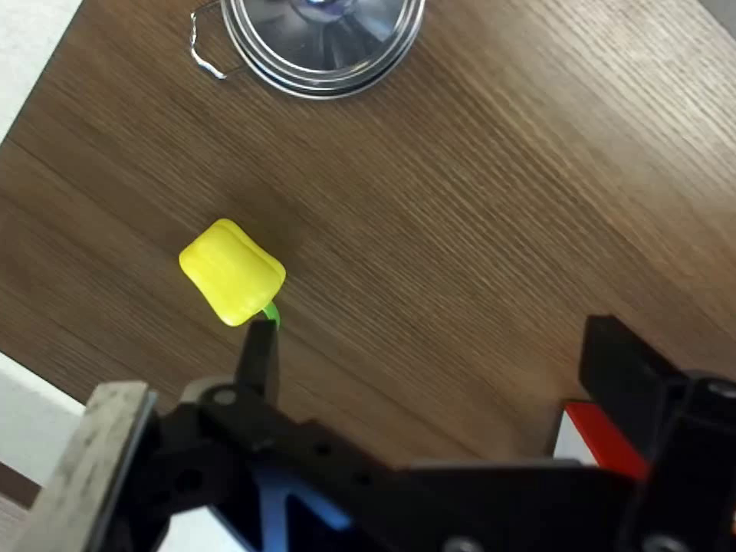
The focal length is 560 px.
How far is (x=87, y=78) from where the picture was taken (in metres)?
0.32

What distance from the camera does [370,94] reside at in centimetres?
31.6

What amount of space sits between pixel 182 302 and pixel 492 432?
0.23 m

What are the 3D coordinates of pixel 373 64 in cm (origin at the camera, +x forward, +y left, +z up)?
(30.7, -0.3, 11.5)

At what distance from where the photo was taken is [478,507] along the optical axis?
8.5cm

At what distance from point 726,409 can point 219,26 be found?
29.3 centimetres

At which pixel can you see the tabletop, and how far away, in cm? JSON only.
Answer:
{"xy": [451, 208], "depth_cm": 34.1}

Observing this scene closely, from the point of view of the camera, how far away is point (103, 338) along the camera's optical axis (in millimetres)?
384

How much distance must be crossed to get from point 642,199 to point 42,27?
1.08 m

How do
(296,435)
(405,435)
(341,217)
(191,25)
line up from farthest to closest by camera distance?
(405,435) > (341,217) > (191,25) > (296,435)

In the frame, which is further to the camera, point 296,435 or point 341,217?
point 341,217

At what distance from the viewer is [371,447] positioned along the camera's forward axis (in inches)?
16.33

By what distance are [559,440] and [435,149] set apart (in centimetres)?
22.5

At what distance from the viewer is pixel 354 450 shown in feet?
0.30

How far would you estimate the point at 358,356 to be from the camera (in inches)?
15.14

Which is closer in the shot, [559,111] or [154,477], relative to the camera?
[154,477]

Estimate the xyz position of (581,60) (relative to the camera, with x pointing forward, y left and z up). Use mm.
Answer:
(308, -114, 116)

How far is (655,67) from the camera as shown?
30.9 cm
